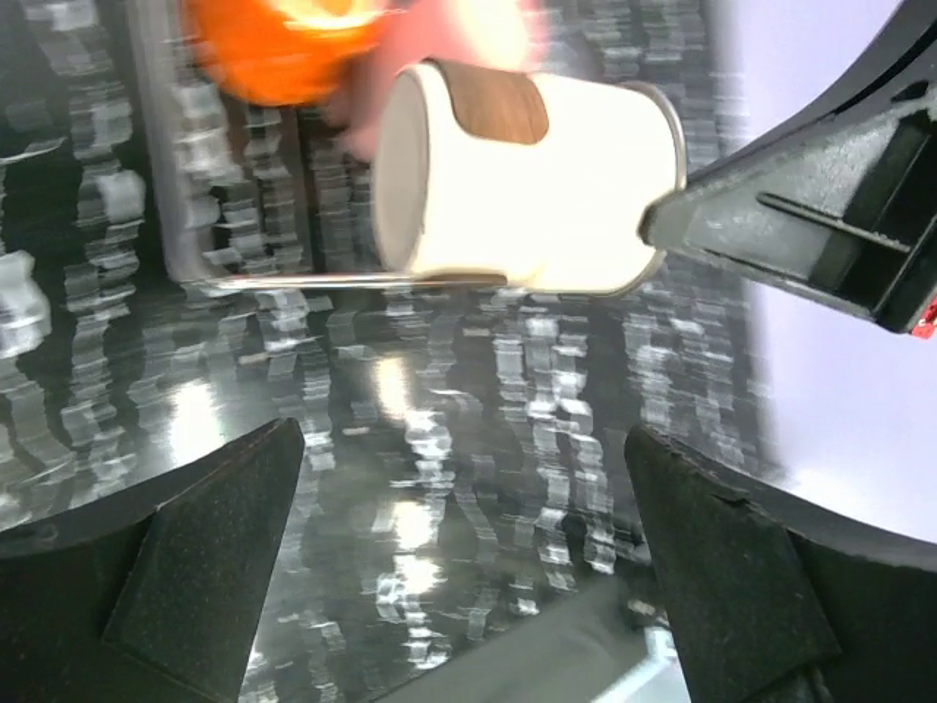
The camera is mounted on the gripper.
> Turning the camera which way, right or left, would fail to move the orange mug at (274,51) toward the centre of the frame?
Right.
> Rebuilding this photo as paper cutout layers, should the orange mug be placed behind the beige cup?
Yes.
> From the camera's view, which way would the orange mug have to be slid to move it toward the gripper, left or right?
Right.
